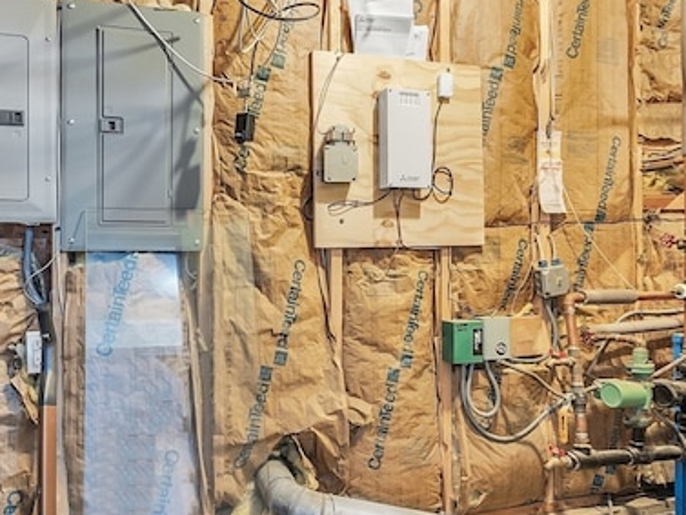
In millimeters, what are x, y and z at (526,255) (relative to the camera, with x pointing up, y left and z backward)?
(8, -712, -2297)

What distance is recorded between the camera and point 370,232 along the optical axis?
199cm

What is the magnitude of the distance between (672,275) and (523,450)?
1043 mm

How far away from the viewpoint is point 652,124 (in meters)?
2.59

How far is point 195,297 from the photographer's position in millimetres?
1786

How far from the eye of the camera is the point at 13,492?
158 centimetres

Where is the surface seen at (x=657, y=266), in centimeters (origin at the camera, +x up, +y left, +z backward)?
(-4, -133, -256)

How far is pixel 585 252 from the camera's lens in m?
2.38

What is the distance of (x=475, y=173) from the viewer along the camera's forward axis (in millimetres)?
2158

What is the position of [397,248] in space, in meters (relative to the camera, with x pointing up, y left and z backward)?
(0.03, -0.19, -2.07)

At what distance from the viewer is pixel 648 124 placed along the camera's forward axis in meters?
2.58

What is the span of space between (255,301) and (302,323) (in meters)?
0.19

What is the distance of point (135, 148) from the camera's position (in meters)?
1.67

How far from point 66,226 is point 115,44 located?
0.59 m

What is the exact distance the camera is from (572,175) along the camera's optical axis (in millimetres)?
2351

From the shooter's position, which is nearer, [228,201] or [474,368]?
[228,201]

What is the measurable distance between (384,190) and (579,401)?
1027 millimetres

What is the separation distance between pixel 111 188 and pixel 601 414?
207 centimetres

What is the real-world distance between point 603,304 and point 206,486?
64.3 inches

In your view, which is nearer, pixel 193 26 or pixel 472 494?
pixel 193 26

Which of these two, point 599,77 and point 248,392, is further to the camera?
point 599,77
